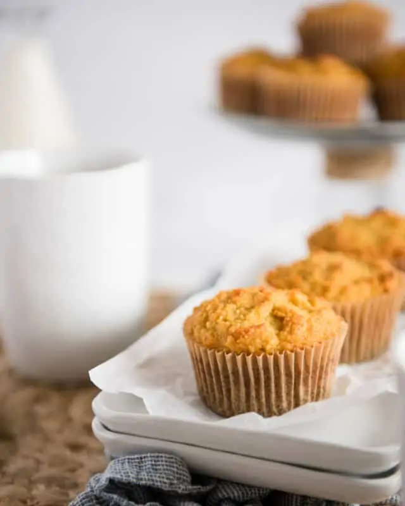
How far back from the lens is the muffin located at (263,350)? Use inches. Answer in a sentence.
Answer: The camera is 22.2 inches from the muffin located at (263,350).
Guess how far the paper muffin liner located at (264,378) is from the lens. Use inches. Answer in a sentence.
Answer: The paper muffin liner located at (264,378) sits about 22.3 inches away.
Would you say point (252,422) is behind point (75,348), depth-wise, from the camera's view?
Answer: no
